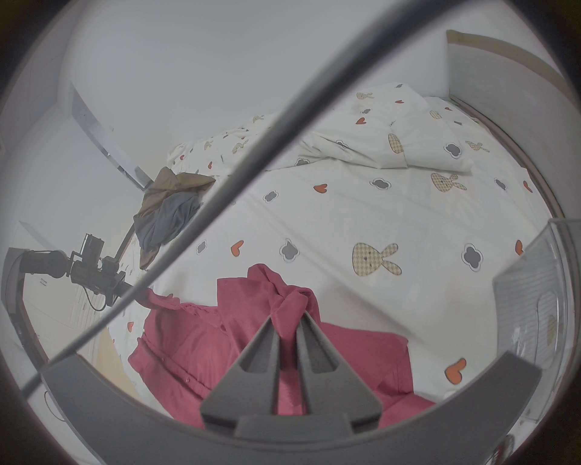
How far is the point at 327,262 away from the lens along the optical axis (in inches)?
10.48

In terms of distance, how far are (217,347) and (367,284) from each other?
0.281 meters

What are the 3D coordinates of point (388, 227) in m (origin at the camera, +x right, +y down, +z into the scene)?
(0.180, -0.009, 0.256)

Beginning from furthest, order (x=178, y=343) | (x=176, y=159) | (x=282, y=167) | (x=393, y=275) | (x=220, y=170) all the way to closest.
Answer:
(x=176, y=159) > (x=220, y=170) > (x=282, y=167) > (x=178, y=343) > (x=393, y=275)

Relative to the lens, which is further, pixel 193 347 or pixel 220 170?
pixel 220 170

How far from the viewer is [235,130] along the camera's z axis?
2.579ft

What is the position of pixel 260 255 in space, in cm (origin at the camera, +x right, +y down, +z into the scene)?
(-6.1, 4.9, 32.8)

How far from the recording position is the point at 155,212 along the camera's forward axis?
19.06 inches

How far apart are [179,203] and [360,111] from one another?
2.554ft

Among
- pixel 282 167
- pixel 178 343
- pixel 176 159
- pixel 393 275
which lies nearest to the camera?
pixel 393 275

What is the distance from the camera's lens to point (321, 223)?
0.315 metres

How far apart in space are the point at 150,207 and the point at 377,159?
2.588ft

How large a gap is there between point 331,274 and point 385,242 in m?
0.110

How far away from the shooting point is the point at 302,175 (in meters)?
0.430

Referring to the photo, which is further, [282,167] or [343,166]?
[282,167]

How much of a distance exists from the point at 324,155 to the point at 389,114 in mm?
293

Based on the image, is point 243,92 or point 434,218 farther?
point 243,92

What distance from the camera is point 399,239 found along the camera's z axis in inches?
9.32

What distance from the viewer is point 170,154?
1.038 metres

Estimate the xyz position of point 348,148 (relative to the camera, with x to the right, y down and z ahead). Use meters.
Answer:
(0.151, -0.215, 0.361)

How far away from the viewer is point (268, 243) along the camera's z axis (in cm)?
33.9

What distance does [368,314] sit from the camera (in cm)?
19.7

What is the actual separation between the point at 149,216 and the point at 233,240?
0.412 m
